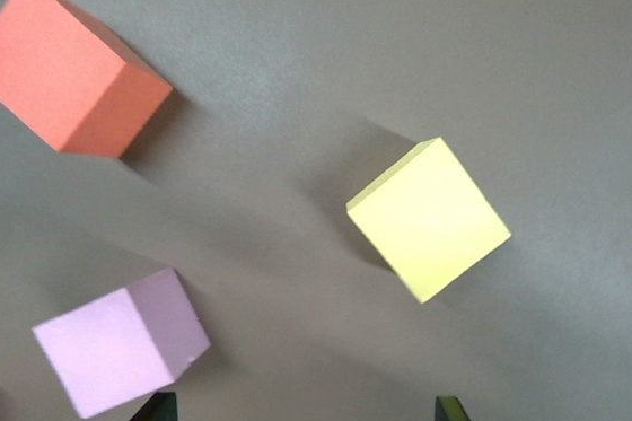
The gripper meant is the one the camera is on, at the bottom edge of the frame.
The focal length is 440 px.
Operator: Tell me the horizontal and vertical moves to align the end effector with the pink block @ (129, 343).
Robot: left by 10.2 cm / up by 0.6 cm
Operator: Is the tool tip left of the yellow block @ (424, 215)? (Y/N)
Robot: Y
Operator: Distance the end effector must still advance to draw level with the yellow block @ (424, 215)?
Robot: ~6.6 cm
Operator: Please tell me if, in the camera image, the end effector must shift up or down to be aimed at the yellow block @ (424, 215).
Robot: up
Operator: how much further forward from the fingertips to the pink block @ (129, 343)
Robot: ~7.6 cm
